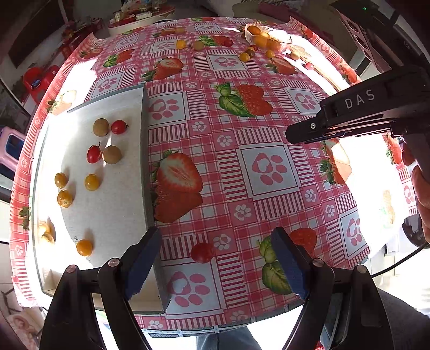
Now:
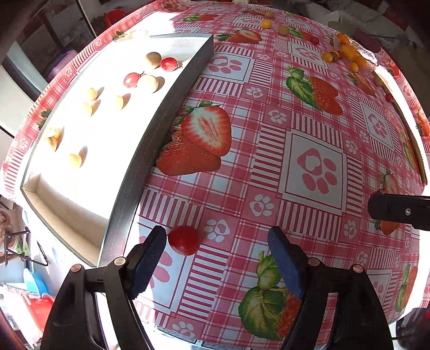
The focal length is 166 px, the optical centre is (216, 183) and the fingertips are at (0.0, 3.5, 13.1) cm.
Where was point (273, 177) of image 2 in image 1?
[241, 189]
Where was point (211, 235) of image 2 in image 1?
[220, 247]
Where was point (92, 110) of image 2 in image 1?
[71, 195]
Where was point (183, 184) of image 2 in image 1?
[184, 224]
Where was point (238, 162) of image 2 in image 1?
[213, 190]
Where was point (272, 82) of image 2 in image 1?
[208, 109]
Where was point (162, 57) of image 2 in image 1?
[110, 122]
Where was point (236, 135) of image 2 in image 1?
[201, 171]
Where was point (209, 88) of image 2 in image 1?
[162, 138]
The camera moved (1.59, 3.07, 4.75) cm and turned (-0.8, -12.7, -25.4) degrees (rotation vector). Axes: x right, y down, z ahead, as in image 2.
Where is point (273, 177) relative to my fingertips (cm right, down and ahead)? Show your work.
In image 1: (241, 189)
Lens distortion: small
Corrected for the turn = (241, 189) rotated by (0.8, 12.7, 25.4) degrees = (274, 206)
Shift in y = 206 - 177 = 29 px
Pixels from centre = 206 - 183 = 23 px
Depth = (focal length * move down - pixels from centre * move ahead) / shift = (166 * 3.07 - 23 * 4.75) / 29 = (509.62 - 109.25) / 29 = 400.37 / 29 = 13.8 cm
Right of the camera: about 4.9 cm
Down from the camera: about -0.5 cm
From the fingertips = (right, down, depth) - fingertips = (4.9, -0.5, 13.8) - (0.0, 3.5, 13.1) = (4.9, -4.0, 0.7) cm
Would closing now pinch that exact spot? no
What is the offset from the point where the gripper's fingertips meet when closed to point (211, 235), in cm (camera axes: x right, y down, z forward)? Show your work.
In image 1: (220, 247)
Lens distortion: too large to triangulate
Depth: about 12.5 cm
Right of the camera = (x - centre x) * depth / focal length = (211 - 216) * 12.5 / 166 = -0.4 cm
Down from the camera = (y - centre y) * depth / focal length = (235 - 183) * 12.5 / 166 = 3.9 cm
From the fingertips = (right, down, depth) - fingertips = (-0.4, 3.9, 12.5) - (0.0, 3.5, 13.1) = (-0.4, 0.4, -0.6) cm
Would closing now pinch that exact spot? yes
